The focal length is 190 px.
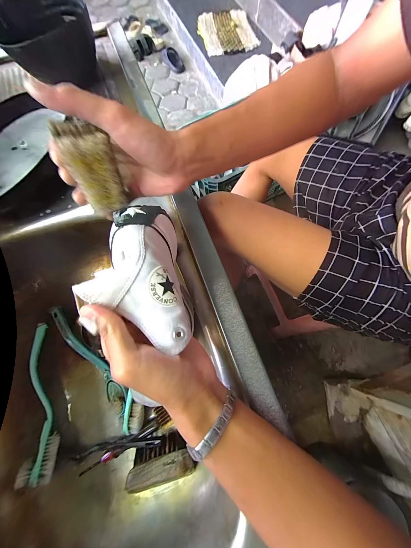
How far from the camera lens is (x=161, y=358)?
161 millimetres

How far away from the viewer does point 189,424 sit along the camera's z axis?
157 mm

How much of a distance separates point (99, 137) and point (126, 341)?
18.4 centimetres

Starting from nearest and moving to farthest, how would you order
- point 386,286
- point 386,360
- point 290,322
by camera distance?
point 386,286
point 290,322
point 386,360

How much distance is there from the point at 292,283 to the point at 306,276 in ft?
0.091

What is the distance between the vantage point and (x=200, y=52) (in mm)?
1337

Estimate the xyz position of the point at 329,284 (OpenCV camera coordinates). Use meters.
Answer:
(0.198, 0.017, 0.305)

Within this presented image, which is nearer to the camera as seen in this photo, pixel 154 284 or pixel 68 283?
pixel 154 284

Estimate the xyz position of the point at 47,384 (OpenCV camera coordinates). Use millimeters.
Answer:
(-277, 193, 336)

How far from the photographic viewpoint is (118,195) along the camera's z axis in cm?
23.1

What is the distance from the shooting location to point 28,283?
34.1 cm

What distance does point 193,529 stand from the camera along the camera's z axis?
0.763 feet

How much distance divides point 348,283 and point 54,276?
515mm

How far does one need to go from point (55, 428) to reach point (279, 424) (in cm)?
36.1

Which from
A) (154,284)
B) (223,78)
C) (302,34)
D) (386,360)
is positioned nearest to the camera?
(154,284)

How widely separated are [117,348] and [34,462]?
0.320 m

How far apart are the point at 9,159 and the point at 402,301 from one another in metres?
0.652

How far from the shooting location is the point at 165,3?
5.330 ft

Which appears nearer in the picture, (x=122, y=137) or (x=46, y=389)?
(x=122, y=137)

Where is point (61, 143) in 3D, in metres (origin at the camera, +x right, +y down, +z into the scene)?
(-0.129, -0.117, 0.171)

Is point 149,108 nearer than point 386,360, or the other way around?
point 149,108

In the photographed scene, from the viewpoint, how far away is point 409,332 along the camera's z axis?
0.999 ft

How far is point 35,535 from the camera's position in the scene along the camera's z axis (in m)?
0.249
